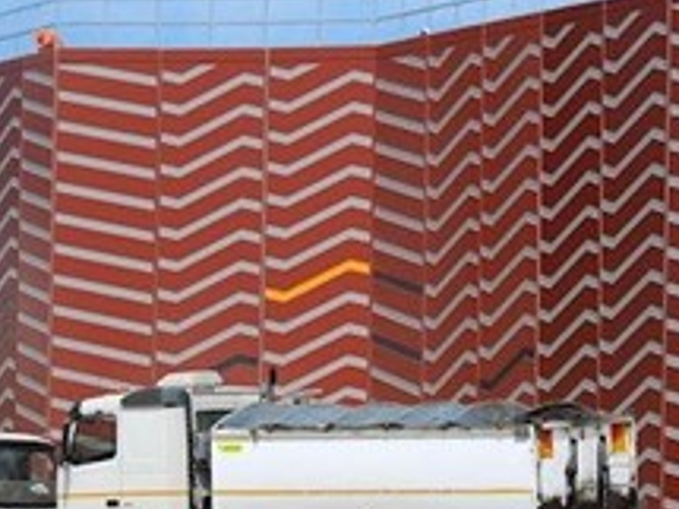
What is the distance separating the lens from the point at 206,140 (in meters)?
64.5

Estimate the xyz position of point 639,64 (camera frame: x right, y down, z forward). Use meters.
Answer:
(5.10, -3.22, 54.59)

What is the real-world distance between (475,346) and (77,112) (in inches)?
472

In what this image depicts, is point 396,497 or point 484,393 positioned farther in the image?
point 484,393

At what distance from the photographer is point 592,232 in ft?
182

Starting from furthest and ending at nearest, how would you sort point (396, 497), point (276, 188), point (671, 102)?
point (276, 188), point (671, 102), point (396, 497)

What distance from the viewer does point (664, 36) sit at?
177ft

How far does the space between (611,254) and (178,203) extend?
12601 mm

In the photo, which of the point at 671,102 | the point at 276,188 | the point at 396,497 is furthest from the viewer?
the point at 276,188

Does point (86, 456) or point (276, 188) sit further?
point (276, 188)

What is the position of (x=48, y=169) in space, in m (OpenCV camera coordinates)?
(-6.01, -1.76, 66.77)

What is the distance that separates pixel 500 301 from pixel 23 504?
10326 mm

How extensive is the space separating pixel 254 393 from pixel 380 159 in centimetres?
1601

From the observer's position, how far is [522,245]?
57.2 meters

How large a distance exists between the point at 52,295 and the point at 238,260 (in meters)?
4.67

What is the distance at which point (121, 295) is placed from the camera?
2572 inches

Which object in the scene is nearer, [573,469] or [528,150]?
[573,469]

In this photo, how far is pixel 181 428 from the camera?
44606 millimetres

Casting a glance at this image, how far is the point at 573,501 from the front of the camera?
4300 centimetres

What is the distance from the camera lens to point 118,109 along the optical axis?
2590 inches

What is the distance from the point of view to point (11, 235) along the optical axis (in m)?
68.2

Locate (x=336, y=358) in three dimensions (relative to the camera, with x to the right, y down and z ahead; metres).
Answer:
(-0.06, 2.00, 61.64)

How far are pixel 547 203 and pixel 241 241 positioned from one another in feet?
29.5
